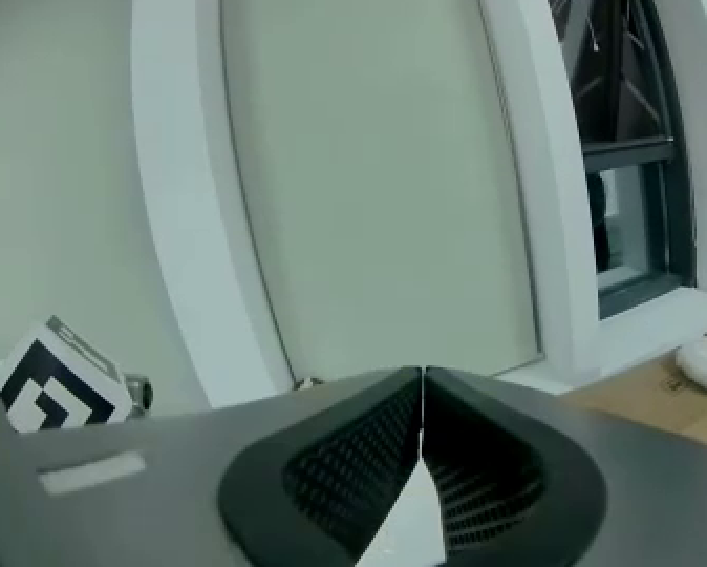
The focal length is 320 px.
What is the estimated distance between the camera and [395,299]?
36.76 inches

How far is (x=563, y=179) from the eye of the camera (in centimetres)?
63.0

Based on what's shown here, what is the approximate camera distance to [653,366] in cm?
57.5

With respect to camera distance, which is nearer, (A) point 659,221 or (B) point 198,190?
(B) point 198,190

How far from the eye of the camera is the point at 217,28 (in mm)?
737

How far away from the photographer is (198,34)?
0.638 meters

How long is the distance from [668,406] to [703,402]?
8.2 cm

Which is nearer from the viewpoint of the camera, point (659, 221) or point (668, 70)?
point (668, 70)

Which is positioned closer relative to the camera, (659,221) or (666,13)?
(666,13)

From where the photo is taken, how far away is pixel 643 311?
94.4 centimetres

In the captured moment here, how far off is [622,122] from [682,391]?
1.149 metres

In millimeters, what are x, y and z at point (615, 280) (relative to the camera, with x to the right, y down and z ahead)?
(1198, 34, 1166)

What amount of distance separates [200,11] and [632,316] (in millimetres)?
1760

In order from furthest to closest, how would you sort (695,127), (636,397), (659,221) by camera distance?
(659,221)
(695,127)
(636,397)

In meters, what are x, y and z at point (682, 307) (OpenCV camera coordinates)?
(1.258, 0.164, 0.845)

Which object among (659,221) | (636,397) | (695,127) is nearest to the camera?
(636,397)

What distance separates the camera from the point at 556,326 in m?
0.824

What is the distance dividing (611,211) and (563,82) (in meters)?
0.872

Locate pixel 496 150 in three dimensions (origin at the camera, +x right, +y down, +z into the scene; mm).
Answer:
(405, -382, 796)

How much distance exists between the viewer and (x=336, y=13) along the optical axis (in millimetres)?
725

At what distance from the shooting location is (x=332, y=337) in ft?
3.208

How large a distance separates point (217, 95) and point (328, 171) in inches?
14.54

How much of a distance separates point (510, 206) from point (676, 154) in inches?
34.64
